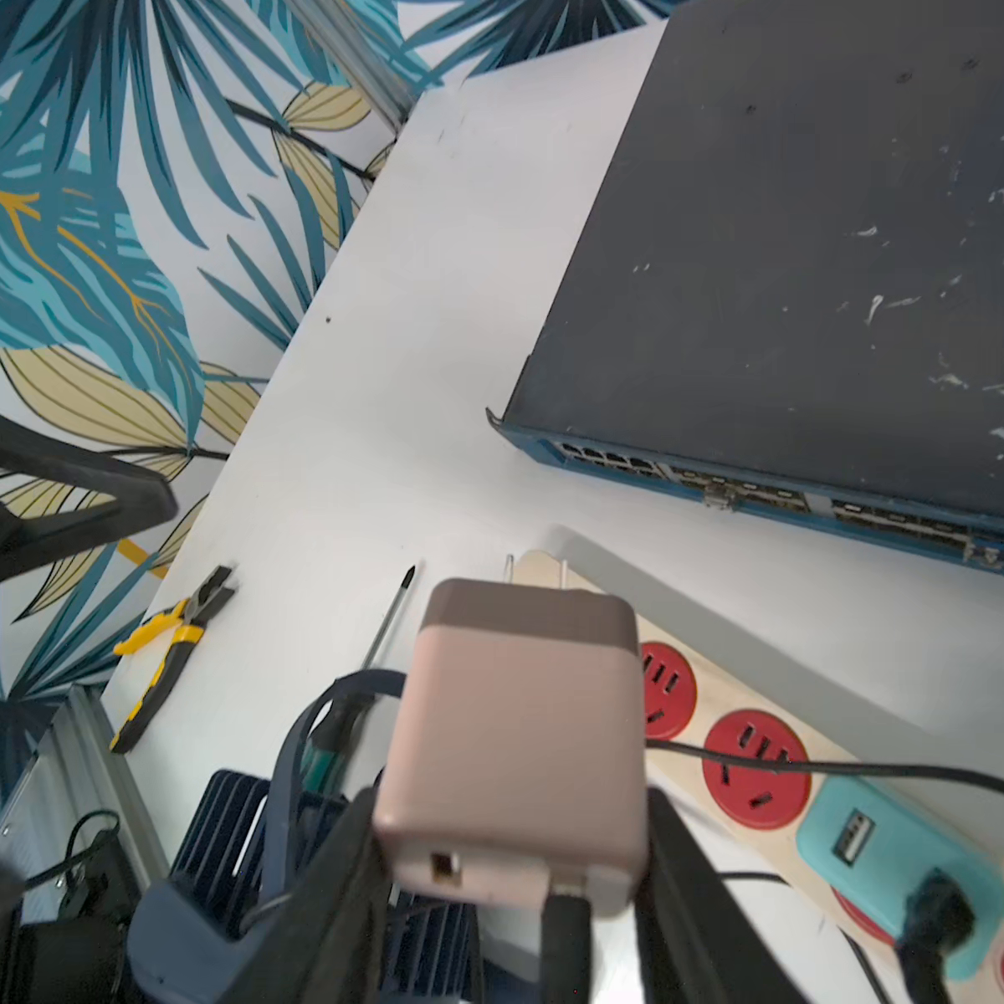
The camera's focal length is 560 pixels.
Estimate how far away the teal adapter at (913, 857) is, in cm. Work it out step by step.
Real size ≈ 2.7 cm
Opposite edges: (870, 917), (938, 824)
Size in pixels = √((938 - 870)² + (917 - 824)²) = 115 px
Depth = focal length × real size / size in pixels = 560 × 2.7 / 115 = 13.1 cm
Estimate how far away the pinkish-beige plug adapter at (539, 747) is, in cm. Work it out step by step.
Real size ≈ 3.9 cm
Opposite edges: (394, 734), (643, 758)
Size in pixels = √((643 - 394)² + (758 - 734)²) = 250 px
Depth = focal length × real size / size in pixels = 560 × 3.9 / 250 = 8.7 cm
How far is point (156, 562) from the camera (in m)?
0.651
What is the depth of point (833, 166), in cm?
25.7
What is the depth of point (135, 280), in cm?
56.8
